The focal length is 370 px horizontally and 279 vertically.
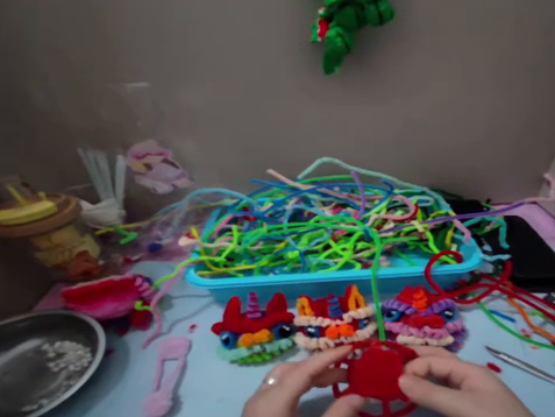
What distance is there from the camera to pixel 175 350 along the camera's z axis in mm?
424

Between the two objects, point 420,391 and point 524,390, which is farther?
point 524,390

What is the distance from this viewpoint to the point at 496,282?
0.419m

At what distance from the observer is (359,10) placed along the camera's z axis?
1.202 ft

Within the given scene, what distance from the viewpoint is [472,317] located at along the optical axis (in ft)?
1.281

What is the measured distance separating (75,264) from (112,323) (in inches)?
4.30

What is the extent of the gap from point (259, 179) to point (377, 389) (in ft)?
1.261

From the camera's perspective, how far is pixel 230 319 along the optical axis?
0.401m

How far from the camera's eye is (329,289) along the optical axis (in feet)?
1.618

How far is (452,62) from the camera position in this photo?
21.04 inches

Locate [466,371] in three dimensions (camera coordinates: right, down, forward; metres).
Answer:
(0.149, 0.172, 0.259)

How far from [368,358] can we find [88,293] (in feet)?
1.073

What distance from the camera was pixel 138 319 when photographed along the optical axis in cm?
47.1

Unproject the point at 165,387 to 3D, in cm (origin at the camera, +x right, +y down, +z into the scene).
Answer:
(-10.7, 23.9, 38.2)

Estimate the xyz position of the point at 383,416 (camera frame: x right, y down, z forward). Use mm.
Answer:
(83, 218, 267)

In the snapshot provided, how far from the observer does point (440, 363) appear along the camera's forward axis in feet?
0.891

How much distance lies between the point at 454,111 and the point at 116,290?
57.6cm

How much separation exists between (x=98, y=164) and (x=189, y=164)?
151 mm

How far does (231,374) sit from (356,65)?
1.838ft
